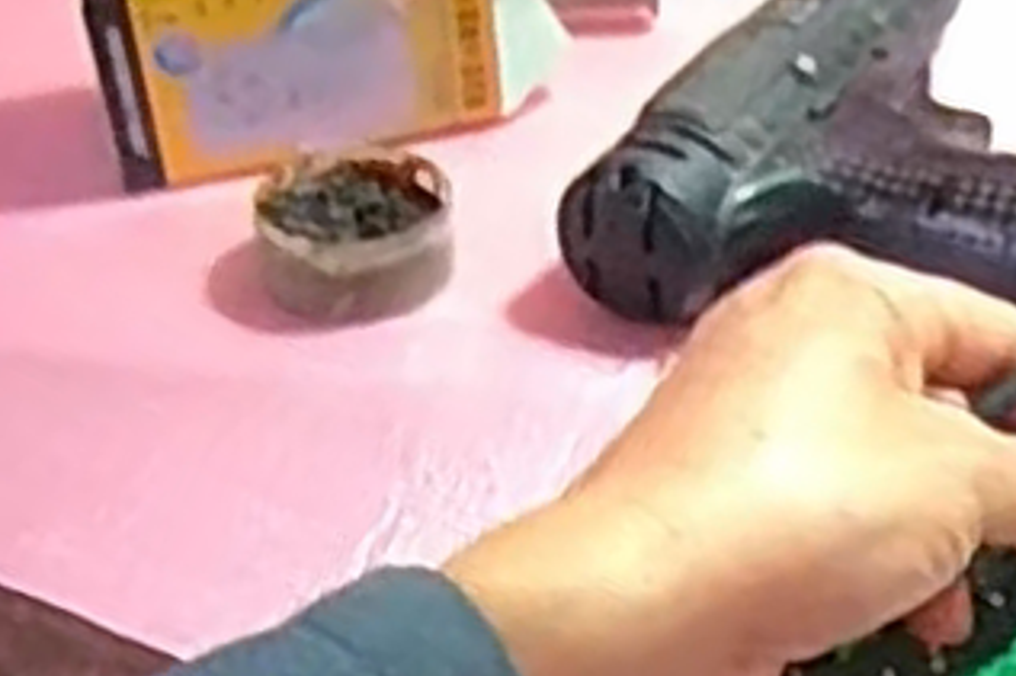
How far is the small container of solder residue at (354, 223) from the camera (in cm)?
55.4
